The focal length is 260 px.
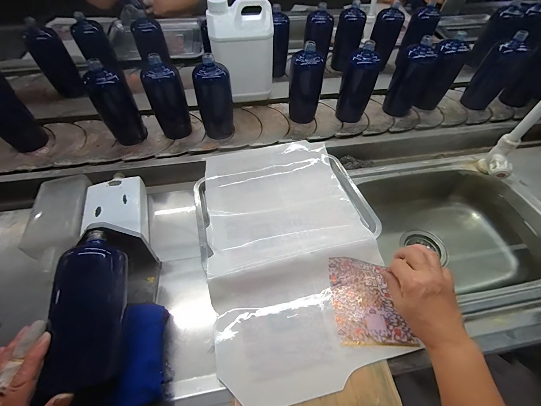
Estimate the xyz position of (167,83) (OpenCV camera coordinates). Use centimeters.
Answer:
(-23.3, -26.9, 57.5)

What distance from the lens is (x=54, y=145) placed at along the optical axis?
659 mm

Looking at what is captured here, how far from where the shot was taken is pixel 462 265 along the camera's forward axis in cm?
62.2

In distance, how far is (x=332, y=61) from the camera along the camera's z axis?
0.904 meters

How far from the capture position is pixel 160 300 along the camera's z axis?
43.4cm

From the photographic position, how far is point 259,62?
0.686 m

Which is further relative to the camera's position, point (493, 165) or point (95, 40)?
point (95, 40)

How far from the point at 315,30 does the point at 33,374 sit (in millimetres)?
937

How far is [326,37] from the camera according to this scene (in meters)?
0.791

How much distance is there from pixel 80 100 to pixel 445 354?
1.002 metres

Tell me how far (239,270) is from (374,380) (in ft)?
0.834

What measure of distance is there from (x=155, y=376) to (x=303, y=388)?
0.199 meters

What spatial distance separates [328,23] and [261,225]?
2.178 feet

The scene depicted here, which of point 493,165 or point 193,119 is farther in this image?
point 193,119

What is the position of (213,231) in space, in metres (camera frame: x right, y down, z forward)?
(-0.114, 0.056, 0.506)

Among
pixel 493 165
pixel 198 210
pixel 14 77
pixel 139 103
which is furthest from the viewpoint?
pixel 14 77

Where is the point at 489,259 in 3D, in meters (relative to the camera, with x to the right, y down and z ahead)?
(0.513, 0.133, 0.598)

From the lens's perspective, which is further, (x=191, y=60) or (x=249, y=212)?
(x=191, y=60)

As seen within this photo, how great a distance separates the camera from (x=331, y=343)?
38.7cm

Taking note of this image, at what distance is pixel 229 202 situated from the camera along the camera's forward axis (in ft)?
1.826

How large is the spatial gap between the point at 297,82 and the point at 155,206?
456 mm

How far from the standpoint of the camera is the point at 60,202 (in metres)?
0.528

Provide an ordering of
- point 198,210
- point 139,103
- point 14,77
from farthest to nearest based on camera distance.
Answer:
point 14,77, point 139,103, point 198,210
